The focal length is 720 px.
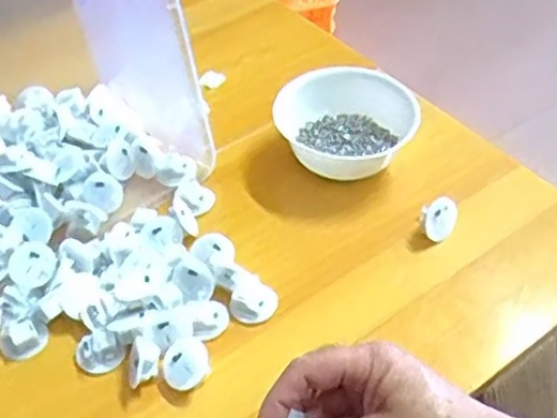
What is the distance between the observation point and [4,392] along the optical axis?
0.478m

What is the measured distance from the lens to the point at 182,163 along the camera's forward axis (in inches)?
23.05

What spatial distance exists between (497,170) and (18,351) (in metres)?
0.397

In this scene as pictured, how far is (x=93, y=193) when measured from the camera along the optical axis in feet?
1.841

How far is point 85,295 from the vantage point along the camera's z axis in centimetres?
50.5

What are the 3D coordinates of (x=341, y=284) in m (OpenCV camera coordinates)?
(0.046, 0.056, 0.534)

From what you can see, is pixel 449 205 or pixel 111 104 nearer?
pixel 449 205

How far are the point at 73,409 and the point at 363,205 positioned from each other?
0.265 meters

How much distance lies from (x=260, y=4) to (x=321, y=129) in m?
0.181

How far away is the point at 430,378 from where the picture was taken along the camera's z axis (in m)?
0.402

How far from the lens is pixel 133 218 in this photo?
558 mm

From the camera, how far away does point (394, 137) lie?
60.7 centimetres

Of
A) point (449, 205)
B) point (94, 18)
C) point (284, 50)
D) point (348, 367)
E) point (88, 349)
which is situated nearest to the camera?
point (348, 367)

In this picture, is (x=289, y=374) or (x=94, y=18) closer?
(x=289, y=374)

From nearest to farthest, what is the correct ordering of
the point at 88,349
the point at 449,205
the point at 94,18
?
the point at 88,349
the point at 449,205
the point at 94,18

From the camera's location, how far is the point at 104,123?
62.3 cm

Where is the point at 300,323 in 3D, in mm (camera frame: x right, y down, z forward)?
(15, 80, 508)

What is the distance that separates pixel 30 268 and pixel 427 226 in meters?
0.293

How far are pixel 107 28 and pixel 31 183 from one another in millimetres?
156

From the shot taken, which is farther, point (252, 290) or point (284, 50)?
point (284, 50)

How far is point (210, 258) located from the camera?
52.3cm

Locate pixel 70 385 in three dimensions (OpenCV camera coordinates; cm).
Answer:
(-13.7, 11.6, 47.8)

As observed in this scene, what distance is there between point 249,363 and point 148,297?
8.5cm
